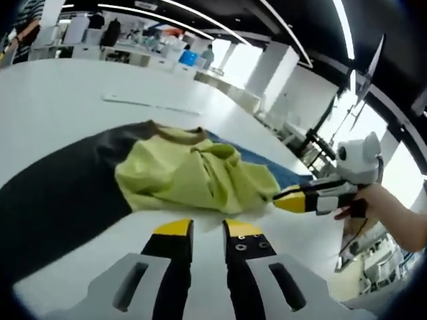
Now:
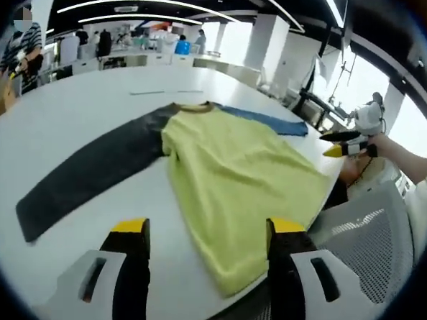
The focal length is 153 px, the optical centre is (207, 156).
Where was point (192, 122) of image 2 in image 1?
[173, 172]
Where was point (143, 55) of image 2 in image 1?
[147, 56]
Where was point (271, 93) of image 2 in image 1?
[266, 122]
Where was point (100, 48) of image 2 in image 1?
[106, 37]
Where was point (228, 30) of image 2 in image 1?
[237, 51]
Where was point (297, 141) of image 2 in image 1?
hidden
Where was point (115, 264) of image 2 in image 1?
on the gripper
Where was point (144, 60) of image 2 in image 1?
[146, 61]
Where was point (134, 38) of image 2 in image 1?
[145, 37]
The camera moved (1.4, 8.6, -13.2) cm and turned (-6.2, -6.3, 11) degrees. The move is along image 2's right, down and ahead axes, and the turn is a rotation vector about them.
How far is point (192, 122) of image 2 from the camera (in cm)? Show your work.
Match in image 1: (173, 172)
Lens distortion: small
With the camera's turn undone = (173, 172) rotated by (6.2, 6.3, -11) degrees = (192, 160)
Parallax in y = 160 - 122 = 38 px
Pixels from centre = 160 - 156 = 4 px
Depth = (focal length * move down - pixels from centre * move ahead) / parallax = (153 * 8.6 - 4 * (-13.2)) / 38 = (1315.8 - (-52.8)) / 38 = 1368.6 / 38 = 36.0 cm
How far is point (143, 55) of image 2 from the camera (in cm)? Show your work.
Match in image 1: (147, 56)
Lens distortion: too large to triangulate
Depth by eye: about 188.6 cm
